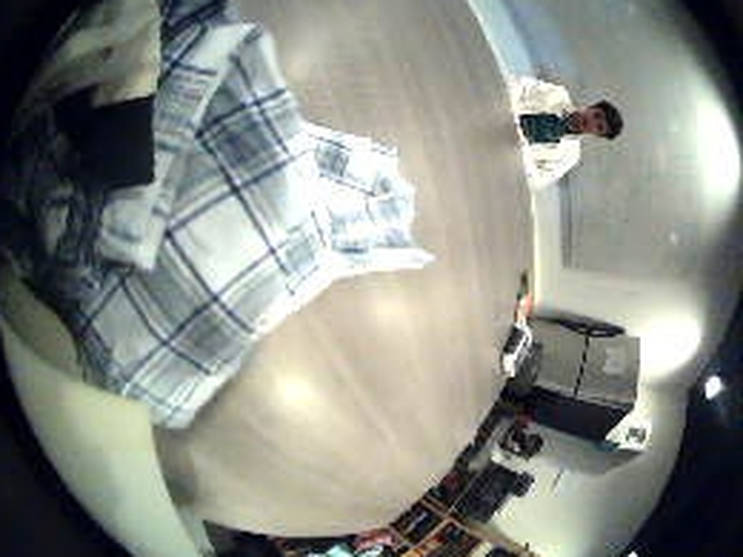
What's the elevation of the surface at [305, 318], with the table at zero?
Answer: It's 0 millimetres up.
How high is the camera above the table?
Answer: The camera is at 193 millimetres.
